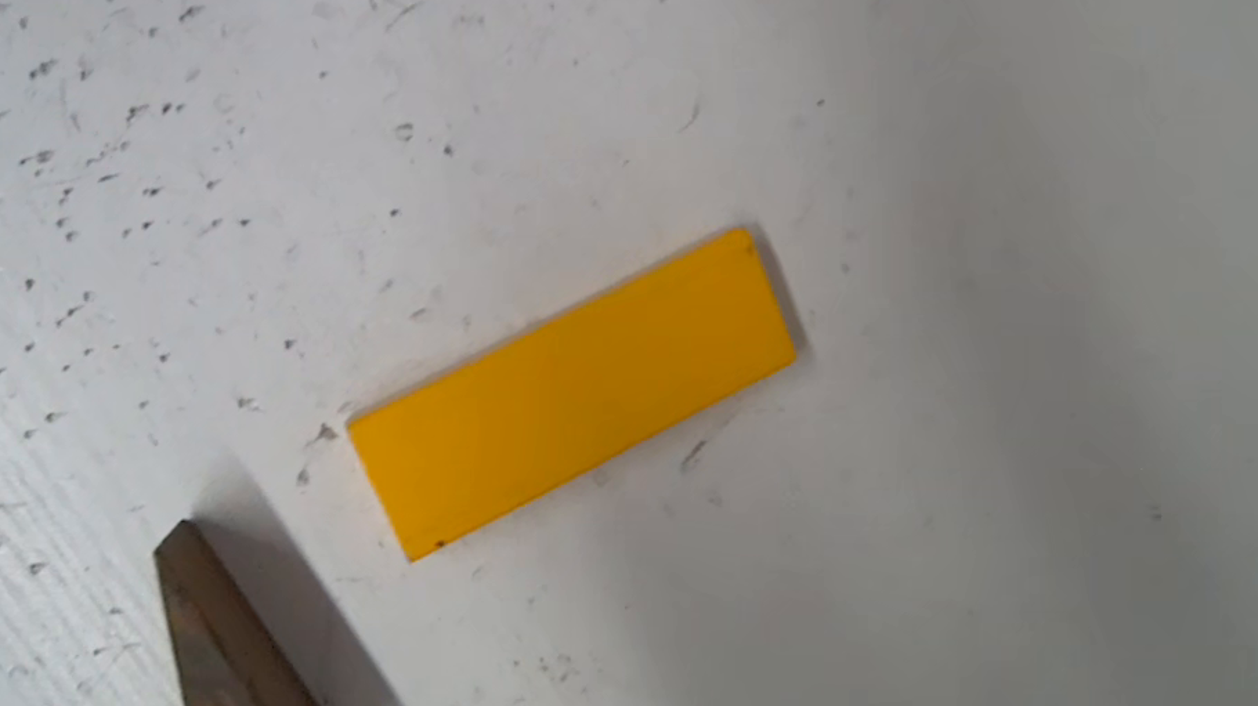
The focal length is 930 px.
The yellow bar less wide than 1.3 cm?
No.
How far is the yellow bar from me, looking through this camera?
18.6 cm.
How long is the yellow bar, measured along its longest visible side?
8.9 cm.
